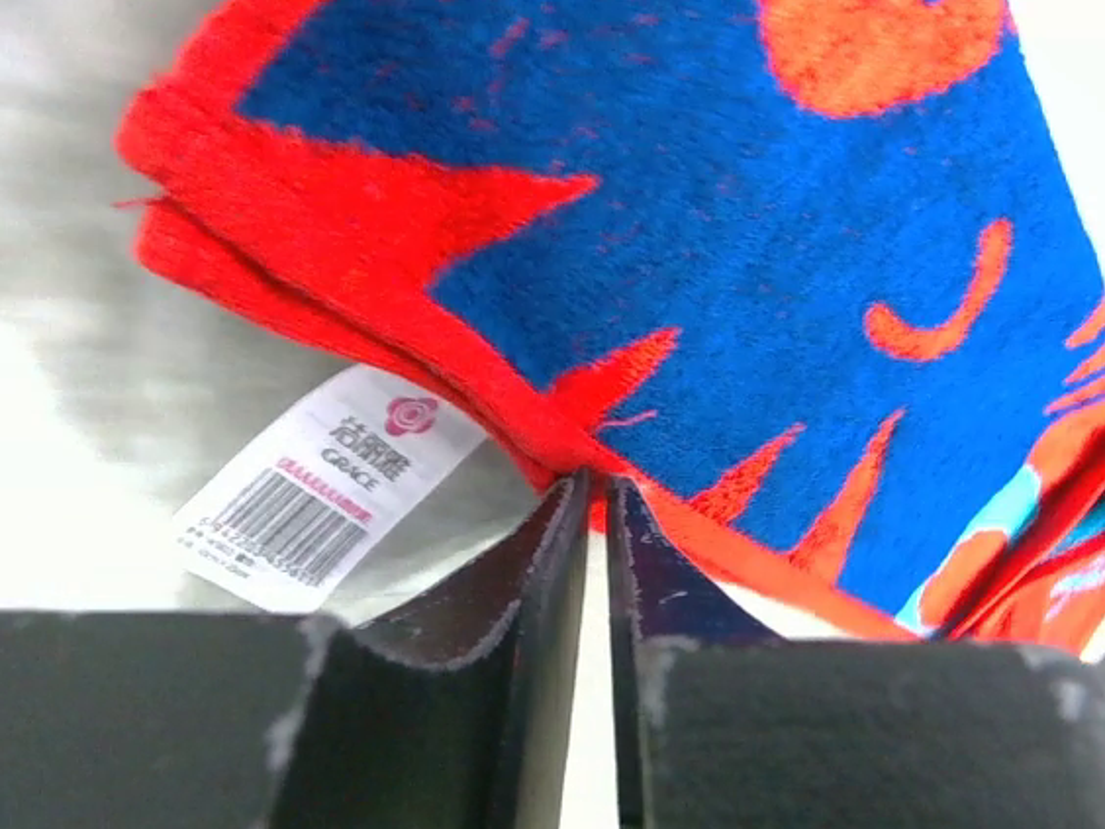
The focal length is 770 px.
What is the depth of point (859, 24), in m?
0.143
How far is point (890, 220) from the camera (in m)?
0.166
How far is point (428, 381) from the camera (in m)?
0.133
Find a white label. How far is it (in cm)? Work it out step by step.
Position in the image: (294, 512)
Endpoints: (222, 586), (418, 388)
Size in pixels = sqrt((418 - 222)**2 + (586 - 388)**2) = 279 px
Actual size ~ 4.5 cm
Distance from the camera = focal length * actual size / size in pixels = 770 * 4.5 / 279 = 12.4 cm
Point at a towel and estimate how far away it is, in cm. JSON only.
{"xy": [702, 202], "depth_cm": 14.2}
